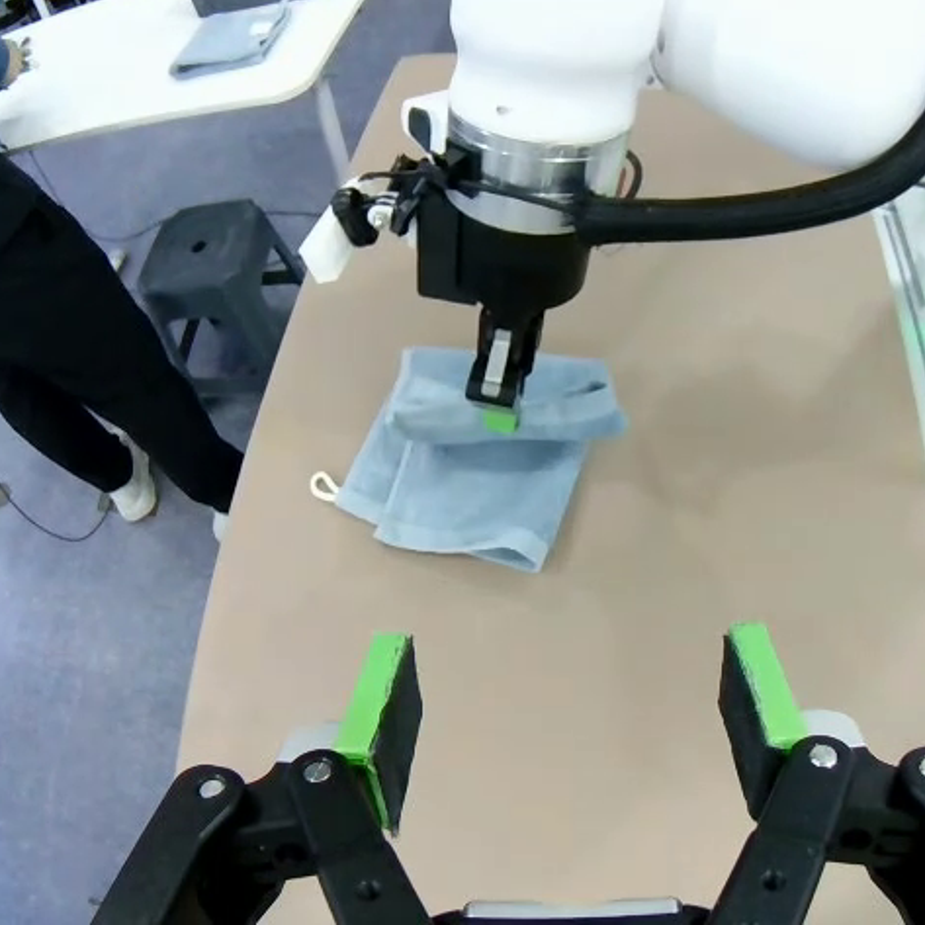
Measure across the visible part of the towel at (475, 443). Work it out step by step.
Physical size: about 17.6 cm
Edges: (388, 402), (572, 490)
Apparent size = sqrt((572 - 388)^2 + (490 - 402)^2) = 204 px
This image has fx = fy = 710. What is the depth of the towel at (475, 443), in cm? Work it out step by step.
Distance from the camera = focal length * physical size / apparent size = 710 * 17.6 / 204 = 61.3 cm
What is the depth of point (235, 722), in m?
0.480
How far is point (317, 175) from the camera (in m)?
2.019
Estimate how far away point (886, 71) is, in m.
0.222
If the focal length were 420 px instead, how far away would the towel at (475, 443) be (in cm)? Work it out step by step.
Distance from the camera = focal length * physical size / apparent size = 420 * 17.6 / 204 = 36.2 cm
